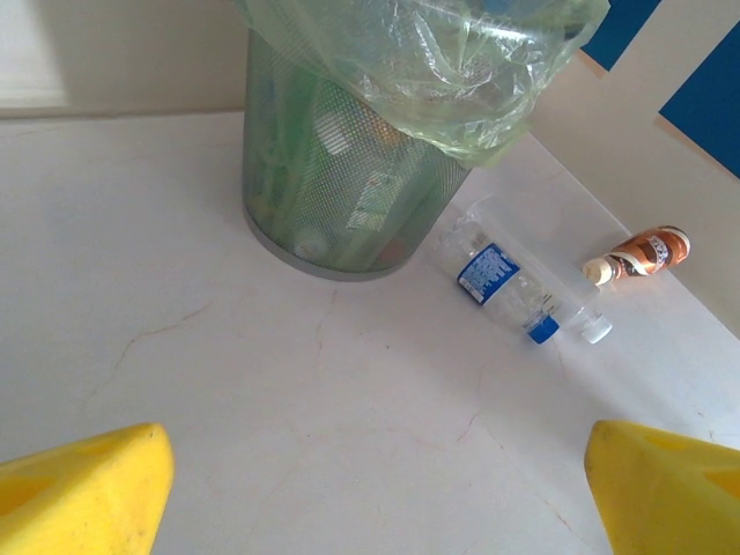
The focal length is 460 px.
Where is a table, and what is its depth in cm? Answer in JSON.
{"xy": [174, 347], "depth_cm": 37.7}
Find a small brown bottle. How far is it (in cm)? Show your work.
Position in the image: (636, 253)
Edges: (629, 238), (643, 275)
Apparent span = sqrt((643 - 629)^2 + (275 - 238)^2) = 40 px
Actual span ≈ 5.2 cm
Distance from the camera = focal length * actual span / apparent span = 460 * 5.2 / 40 = 59.8 cm
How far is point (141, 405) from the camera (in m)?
0.34
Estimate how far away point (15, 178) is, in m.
0.43
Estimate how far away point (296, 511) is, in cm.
33.0
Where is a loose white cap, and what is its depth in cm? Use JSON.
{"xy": [596, 331], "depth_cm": 49.5}
